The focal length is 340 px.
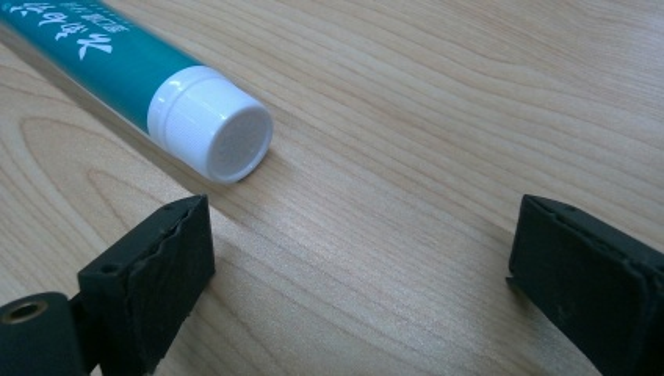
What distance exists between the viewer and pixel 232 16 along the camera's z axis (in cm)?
15.2

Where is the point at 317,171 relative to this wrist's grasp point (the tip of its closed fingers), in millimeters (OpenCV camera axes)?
(-14, -12, 1)

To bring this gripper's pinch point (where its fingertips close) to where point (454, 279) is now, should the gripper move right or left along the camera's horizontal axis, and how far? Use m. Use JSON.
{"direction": "right", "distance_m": 0.026}

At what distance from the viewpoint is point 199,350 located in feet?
0.291

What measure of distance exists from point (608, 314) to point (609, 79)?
11.6 cm

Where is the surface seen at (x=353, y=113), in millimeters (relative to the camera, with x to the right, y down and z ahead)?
(8, -27, 125)

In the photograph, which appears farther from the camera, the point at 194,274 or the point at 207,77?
the point at 207,77

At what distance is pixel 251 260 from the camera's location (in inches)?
3.91

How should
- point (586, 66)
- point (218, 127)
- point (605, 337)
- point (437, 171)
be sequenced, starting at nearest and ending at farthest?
point (605, 337) < point (218, 127) < point (437, 171) < point (586, 66)

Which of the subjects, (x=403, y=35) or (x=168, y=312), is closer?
(x=168, y=312)

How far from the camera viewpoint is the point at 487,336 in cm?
9.0

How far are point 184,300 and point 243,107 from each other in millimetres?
51

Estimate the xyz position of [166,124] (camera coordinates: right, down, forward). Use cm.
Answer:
(-4.5, -1.7, 9.3)

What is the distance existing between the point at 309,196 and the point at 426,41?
0.087 metres

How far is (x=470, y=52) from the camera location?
0.462ft

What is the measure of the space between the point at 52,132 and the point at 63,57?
0.030 meters

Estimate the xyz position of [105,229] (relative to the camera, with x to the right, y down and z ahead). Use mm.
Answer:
(-70, 13, 105)

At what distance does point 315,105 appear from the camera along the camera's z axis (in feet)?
0.417

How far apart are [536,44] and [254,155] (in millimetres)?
127

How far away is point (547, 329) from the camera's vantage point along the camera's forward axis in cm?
9.1

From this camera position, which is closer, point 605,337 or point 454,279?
point 605,337

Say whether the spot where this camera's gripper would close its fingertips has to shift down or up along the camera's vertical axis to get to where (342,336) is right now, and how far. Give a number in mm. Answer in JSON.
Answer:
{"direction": "down", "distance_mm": 33}

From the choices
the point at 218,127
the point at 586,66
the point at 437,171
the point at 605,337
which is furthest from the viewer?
the point at 586,66

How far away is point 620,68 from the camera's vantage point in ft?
0.448

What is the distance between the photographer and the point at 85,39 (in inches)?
4.23

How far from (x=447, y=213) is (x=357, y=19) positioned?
0.097 meters

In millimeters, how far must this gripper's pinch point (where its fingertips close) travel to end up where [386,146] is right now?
24
